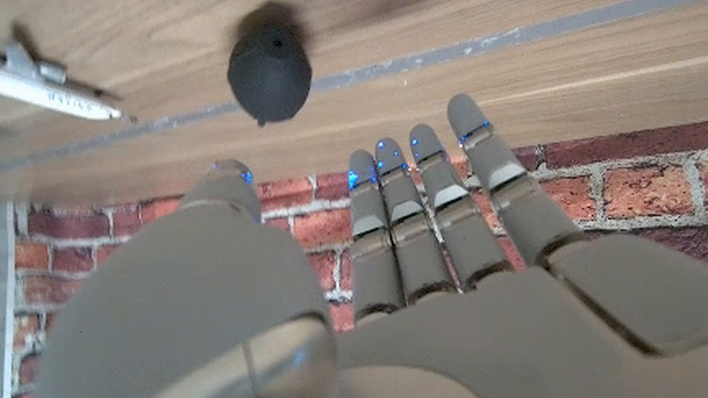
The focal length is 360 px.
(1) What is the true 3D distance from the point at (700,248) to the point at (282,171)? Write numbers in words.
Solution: fifty-three centimetres
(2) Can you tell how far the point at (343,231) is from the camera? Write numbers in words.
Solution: fifty-seven centimetres
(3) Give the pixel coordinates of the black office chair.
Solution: black office chair not visible
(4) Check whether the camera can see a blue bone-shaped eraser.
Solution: nope
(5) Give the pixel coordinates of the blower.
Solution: (267,67)
